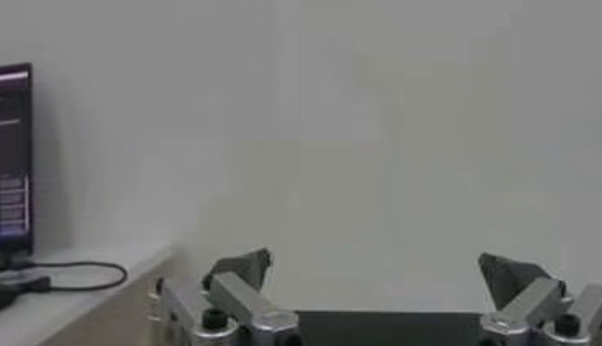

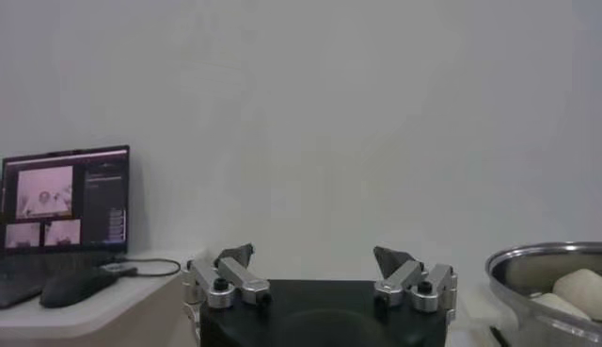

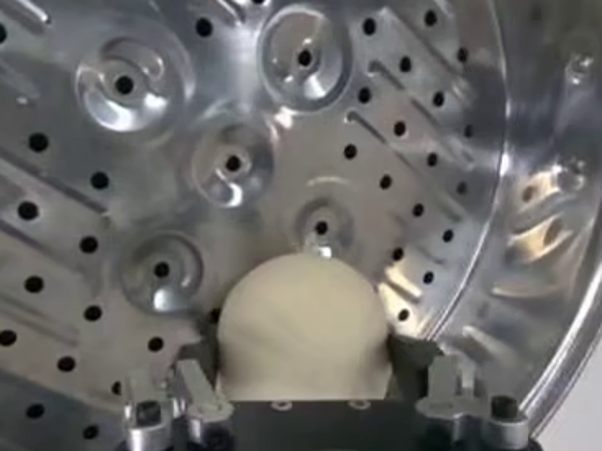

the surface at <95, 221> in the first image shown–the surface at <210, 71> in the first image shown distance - 26.8 centimetres.
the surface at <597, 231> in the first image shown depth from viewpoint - 63.1 centimetres.
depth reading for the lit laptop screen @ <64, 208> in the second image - 73.4 centimetres.
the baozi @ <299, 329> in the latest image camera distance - 22.6 centimetres.
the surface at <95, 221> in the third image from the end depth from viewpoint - 78.6 centimetres.
